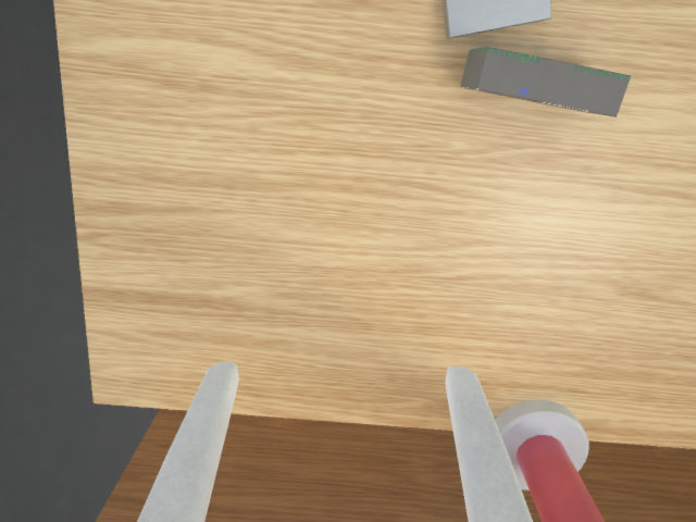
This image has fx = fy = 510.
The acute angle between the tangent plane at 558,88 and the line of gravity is 90 degrees.
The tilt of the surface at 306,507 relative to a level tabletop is 90 degrees.
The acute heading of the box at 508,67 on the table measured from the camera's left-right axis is 11 degrees.
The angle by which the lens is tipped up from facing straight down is 20 degrees.
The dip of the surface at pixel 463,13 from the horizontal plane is 0 degrees.
